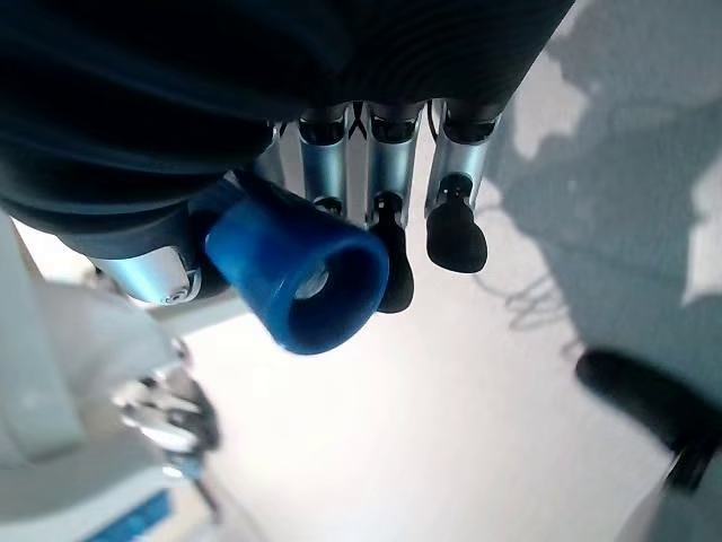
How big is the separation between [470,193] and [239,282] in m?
0.096

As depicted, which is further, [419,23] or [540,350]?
[540,350]

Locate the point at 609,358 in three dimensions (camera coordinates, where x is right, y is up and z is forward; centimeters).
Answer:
(32.3, -8.5, 43.3)

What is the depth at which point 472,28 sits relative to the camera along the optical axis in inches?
2.49

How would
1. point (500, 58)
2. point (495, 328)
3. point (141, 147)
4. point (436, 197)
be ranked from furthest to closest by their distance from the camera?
1. point (495, 328)
2. point (436, 197)
3. point (500, 58)
4. point (141, 147)

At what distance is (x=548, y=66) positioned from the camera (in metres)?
0.373

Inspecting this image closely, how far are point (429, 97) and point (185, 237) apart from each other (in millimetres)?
60

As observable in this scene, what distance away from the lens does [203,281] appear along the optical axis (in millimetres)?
81

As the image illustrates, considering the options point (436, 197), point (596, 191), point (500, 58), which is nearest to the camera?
point (500, 58)

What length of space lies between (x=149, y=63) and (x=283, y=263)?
3.1 centimetres

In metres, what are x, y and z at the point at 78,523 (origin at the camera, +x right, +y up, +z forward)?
(-0.189, -0.167, 0.253)

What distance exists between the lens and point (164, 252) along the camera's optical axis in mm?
71

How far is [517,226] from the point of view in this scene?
0.442m

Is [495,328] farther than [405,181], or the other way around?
[495,328]

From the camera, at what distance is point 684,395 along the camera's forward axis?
1.304 feet

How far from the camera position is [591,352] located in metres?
0.441

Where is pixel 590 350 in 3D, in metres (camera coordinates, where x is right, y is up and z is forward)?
(0.305, -0.077, 0.442)

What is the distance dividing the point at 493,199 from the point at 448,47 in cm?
42.4

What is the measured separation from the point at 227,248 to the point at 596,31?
1.477 ft

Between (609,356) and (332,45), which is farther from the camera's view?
(609,356)

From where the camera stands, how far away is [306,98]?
63mm

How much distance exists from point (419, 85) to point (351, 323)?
52 millimetres

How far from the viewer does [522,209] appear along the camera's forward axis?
17.02 inches
